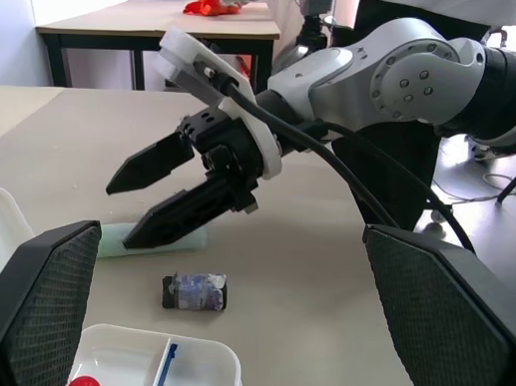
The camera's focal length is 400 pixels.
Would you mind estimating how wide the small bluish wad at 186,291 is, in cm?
About 2.3 centimeters across.
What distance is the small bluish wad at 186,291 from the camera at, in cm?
That's 24.6 centimeters.
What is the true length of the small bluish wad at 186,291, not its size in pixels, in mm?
Looks like 40 millimeters.
